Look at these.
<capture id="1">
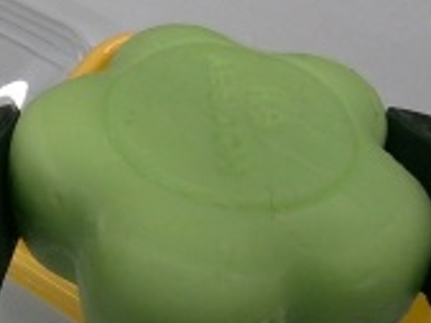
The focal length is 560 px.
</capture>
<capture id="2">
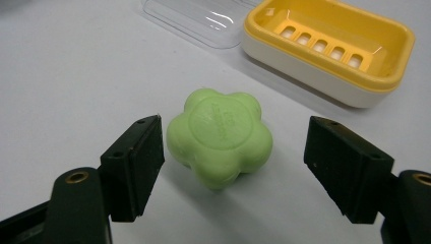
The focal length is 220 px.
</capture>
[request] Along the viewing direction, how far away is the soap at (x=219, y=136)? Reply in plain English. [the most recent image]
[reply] It's roughly 12.5 cm from the lens.
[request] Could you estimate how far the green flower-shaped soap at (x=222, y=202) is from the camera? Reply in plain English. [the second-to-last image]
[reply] About 7.5 cm from the camera.
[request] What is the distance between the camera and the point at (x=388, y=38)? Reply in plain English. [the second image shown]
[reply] Depth: 19.8 cm.
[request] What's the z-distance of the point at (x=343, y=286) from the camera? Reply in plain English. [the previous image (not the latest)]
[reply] Somewhere near 7.5 cm.
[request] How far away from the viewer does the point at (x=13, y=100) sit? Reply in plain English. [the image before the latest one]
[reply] It's 21.1 cm away.
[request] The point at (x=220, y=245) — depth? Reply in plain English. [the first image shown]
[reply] 7.1 cm.
